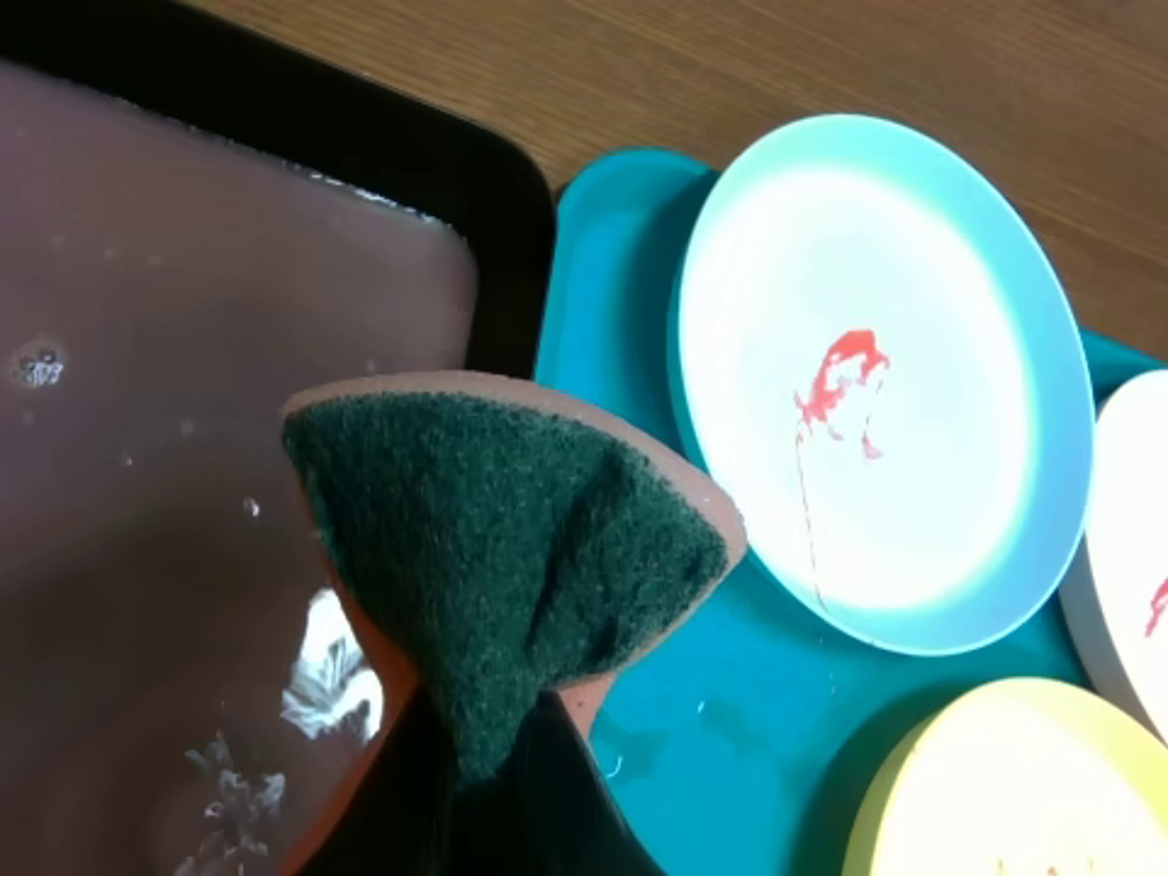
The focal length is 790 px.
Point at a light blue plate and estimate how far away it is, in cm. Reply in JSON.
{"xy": [884, 402], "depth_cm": 29.1}
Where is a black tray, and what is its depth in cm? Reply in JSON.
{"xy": [144, 49], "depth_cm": 20.6}
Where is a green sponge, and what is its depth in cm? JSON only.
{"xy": [521, 546], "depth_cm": 7.6}
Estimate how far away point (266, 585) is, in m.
0.20
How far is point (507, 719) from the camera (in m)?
0.07
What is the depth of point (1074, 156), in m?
0.40
